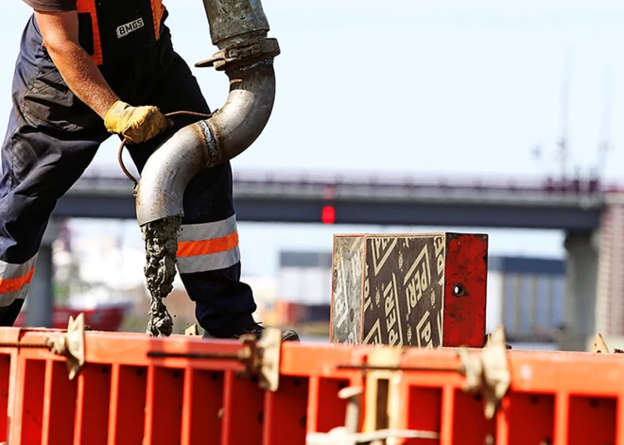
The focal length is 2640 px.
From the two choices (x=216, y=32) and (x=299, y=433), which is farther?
(x=216, y=32)

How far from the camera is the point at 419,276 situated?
1083cm

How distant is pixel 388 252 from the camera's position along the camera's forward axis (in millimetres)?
11094

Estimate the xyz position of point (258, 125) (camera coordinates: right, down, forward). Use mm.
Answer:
(-227, -414, 11227)

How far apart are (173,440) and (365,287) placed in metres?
2.89

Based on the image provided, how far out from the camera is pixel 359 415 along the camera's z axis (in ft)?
24.7

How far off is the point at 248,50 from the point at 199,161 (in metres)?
0.61

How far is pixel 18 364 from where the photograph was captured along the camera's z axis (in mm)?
9344

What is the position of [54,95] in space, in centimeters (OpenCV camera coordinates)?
(-110, -54, 1123)

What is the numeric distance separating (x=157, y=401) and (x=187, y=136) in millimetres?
2470

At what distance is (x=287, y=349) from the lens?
7785mm

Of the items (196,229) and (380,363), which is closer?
(380,363)

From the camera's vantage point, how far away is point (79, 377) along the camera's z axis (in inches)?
351

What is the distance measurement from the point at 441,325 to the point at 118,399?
2164 mm

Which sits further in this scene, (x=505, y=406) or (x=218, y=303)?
(x=218, y=303)

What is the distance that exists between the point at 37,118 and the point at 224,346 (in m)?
3.43

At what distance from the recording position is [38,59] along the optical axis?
11.3 meters

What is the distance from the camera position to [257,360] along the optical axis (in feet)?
25.7

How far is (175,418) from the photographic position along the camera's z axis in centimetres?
854

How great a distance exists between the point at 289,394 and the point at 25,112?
12.4ft

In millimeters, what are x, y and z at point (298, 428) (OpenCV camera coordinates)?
(-41, 622, 7973)
